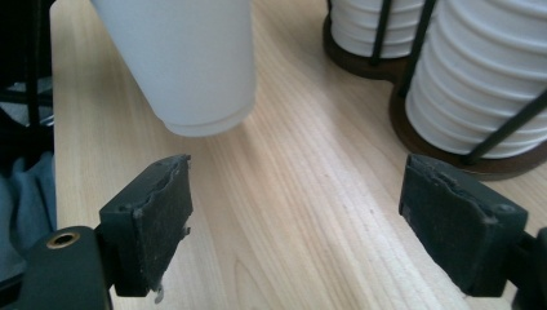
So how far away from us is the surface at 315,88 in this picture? It's roughly 241 mm from the lens.
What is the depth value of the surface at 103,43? Around 326 mm.
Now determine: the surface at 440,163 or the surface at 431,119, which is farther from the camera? The surface at 431,119 is the farther one.
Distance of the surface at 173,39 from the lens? Looks like 118 mm.
